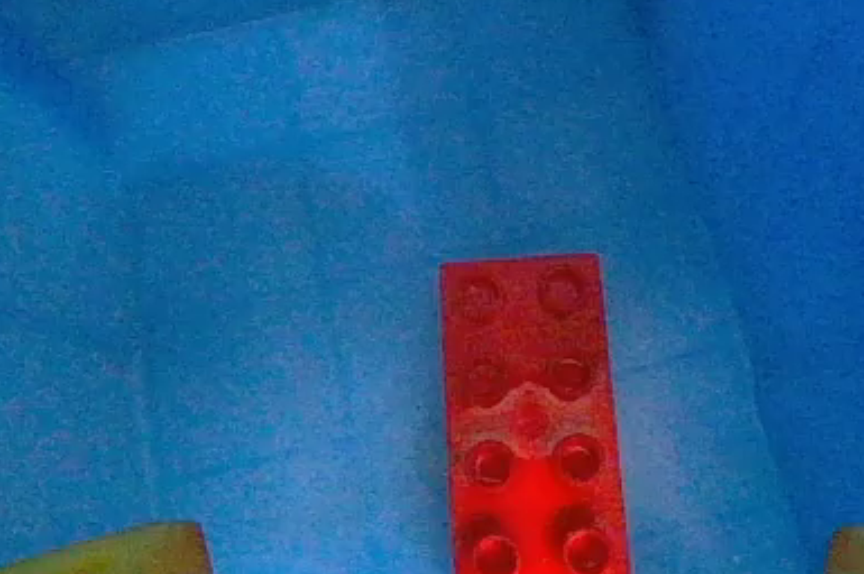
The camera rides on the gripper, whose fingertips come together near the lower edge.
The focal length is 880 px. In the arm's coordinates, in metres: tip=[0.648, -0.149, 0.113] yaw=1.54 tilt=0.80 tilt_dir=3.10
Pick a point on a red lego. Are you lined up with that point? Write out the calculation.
Red lego: at (537, 501)
Going straight down, the gripper lands at: (511, 564)
Gap right in the image ≈ 0.005 m
Gap up in the image ≈ 0.010 m
Image right, in the arm's axes = (cos(yaw), sin(yaw)) = (cos(1.54), sin(1.54)) = (0.031, 1.000)
Image up, in the arm's axes = (-sin(yaw), cos(yaw)) = (-1.000, 0.031)
Move = gap right × image right + gap up × image up = 0.005 × (0.031, 1.000) + 0.010 × (-1.000, 0.031) = (-0.010, 0.005) m
Target = tip + move = (0.648, -0.149) + (-0.010, 0.005) = (0.638, -0.144) m
Distance to move = √((-0.010)² + 0.005²) = 0.011 m
Lined up (within 0.02 m)? 0.011 < 0.02, so yes
